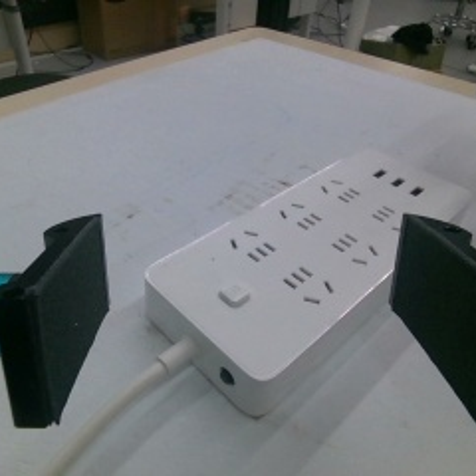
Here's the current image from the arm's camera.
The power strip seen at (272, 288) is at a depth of 8 inches.
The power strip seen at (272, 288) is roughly 4 inches across.
